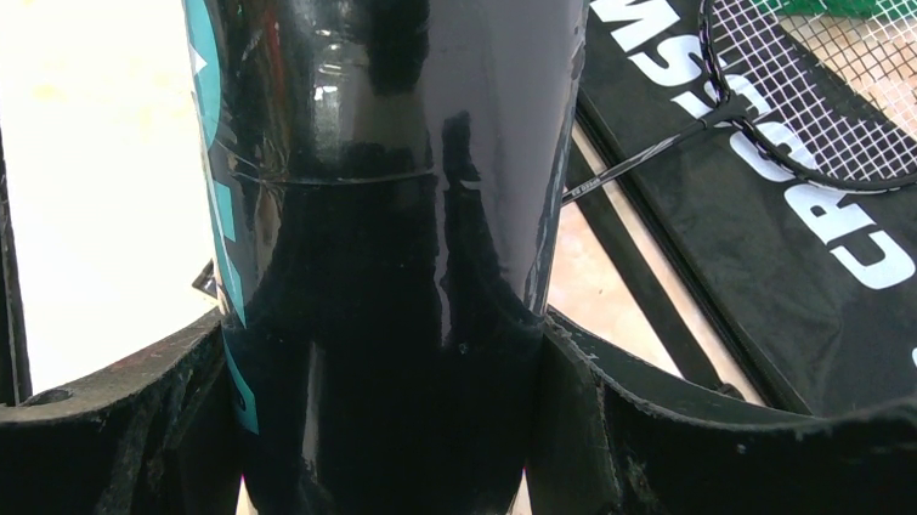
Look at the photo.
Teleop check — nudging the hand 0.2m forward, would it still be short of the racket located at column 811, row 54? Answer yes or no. Yes.
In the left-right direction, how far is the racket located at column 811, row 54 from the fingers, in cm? Estimate: 28.6cm right.
